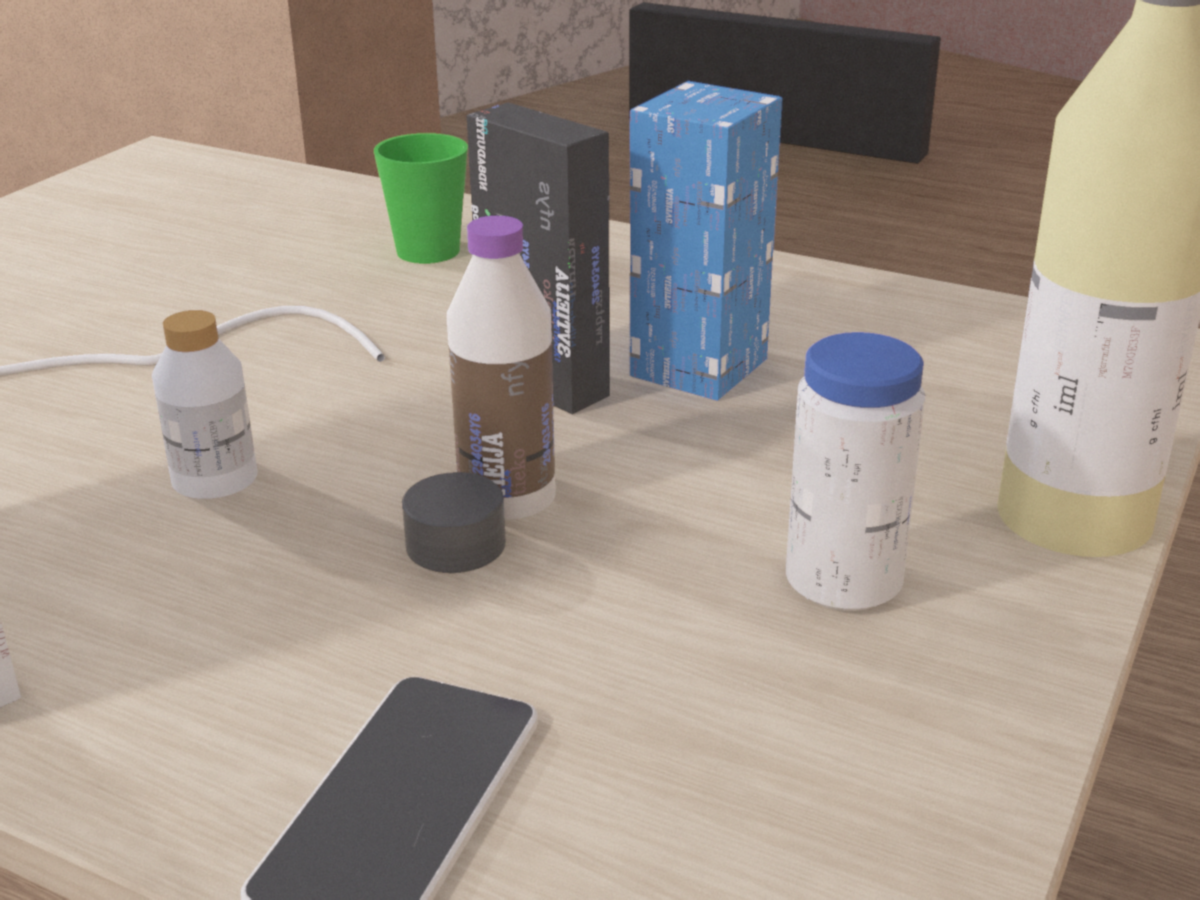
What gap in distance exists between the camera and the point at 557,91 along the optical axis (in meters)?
4.136

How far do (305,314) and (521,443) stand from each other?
33.5 centimetres

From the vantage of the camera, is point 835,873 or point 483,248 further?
point 483,248

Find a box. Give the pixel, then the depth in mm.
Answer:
(558, 230), 903 mm

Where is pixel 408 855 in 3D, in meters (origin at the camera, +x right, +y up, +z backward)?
(-0.081, -0.171, -0.615)

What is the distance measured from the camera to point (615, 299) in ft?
3.677

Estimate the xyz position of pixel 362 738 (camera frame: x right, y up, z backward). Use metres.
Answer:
(-0.110, -0.134, -0.679)

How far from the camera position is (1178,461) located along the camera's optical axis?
2.971 feet

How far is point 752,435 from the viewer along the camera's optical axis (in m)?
0.938

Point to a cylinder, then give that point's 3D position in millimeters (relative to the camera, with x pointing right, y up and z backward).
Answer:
(454, 522), at (-79, -39, -792)

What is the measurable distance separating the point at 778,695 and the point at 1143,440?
0.247 metres

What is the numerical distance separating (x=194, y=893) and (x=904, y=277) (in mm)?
752

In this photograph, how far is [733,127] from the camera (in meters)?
0.888

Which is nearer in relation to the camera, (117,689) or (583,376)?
(117,689)

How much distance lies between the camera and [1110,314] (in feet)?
2.444

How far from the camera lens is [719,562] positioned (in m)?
0.815

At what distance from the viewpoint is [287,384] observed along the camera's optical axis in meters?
1.003

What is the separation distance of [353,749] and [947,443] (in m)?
0.443

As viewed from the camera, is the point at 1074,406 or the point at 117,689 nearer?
the point at 117,689
